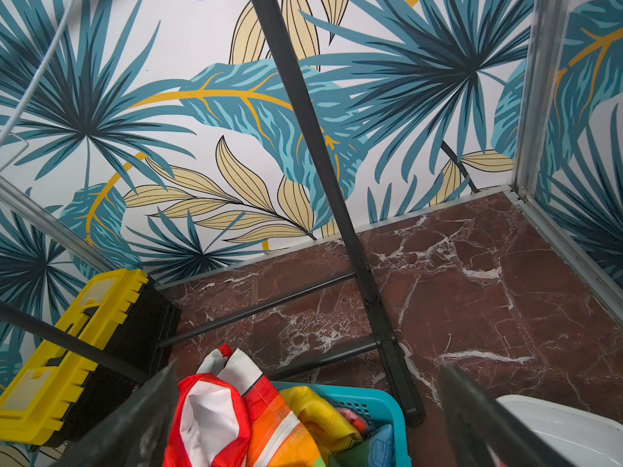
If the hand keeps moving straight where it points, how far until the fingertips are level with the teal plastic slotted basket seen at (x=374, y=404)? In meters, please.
0.16 meters.
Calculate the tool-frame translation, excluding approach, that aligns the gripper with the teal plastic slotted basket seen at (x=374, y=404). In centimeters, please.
Right 9 centimeters / down 27 centimeters.
